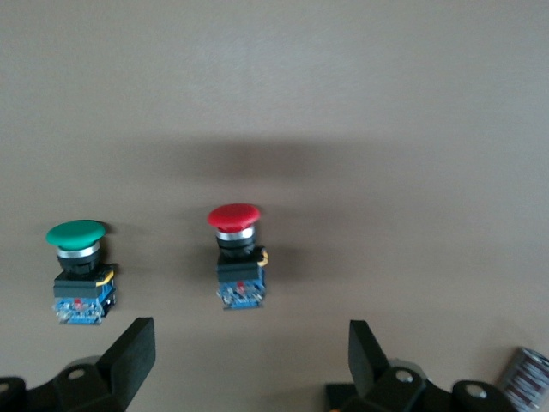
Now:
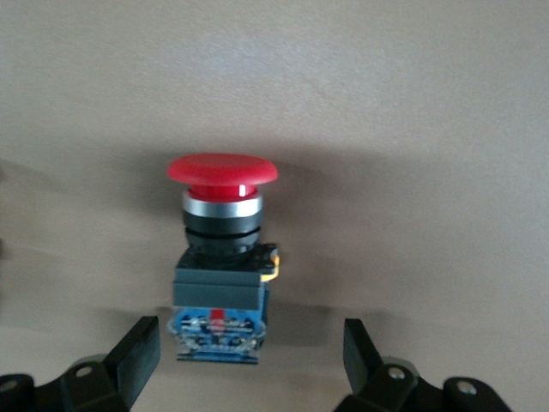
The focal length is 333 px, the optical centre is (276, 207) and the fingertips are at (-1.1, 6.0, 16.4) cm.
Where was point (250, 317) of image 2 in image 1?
[256, 283]
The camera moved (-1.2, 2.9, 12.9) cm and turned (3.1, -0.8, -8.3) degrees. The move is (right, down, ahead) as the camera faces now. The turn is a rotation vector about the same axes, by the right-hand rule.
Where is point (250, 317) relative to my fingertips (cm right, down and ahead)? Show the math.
Match in image 1: (256, 283)
Lens distortion: small
Corrected for the turn = (256, 283) rotated by (-3.1, 0.8, 8.3) degrees = (248, 299)
Disparity in y = 299 - 317 = -18 px
Pixels from centre = 299 - 207 = 92 px
Depth = (focal length * move down - pixels from centre * move ahead) / disparity = (333 * 2.9 - 92 * 12.9) / (-18) = (965.7 - 1186.8) / (-18) = -221.1 / (-18) = 12.3 cm
Right of the camera = (x - centre x) * depth / focal length = (250 - 276) * 12.3 / 333 = -1.0 cm
Down from the camera = (y - centre y) * depth / focal length = (317 - 207) * 12.3 / 333 = 4.1 cm
Offset = (right, down, depth) - fingertips = (-1.0, 4.1, 12.3) - (-1.1, 6.0, 16.4) = (0.1, -1.9, -4.1) cm
Between the fingers? no
